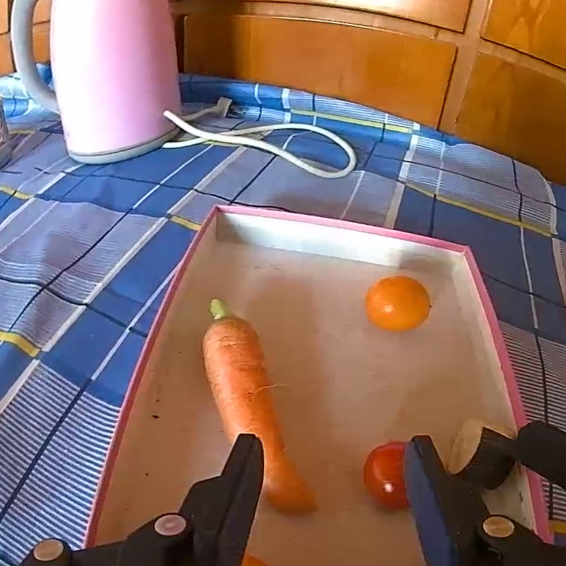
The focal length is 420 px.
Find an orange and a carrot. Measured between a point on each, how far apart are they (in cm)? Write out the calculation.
Orange: at (398, 304), depth ≈ 24.0 cm
Carrot: at (247, 392), depth ≈ 18.1 cm
Gap in the image plane ≈ 8.7 cm
Depth gap = 24.0 − 18.1 = 5.9 cm
Total distance = √(gap in the image plane² + depth gap²) = √(8.7² + 5.9²) = 10.5 cm
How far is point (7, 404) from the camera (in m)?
0.176
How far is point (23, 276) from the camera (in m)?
0.246
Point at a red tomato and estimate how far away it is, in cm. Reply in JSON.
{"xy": [383, 474], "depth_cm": 17.0}
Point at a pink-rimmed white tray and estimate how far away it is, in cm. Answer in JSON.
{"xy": [336, 225], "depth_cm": 28.4}
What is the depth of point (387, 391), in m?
0.225
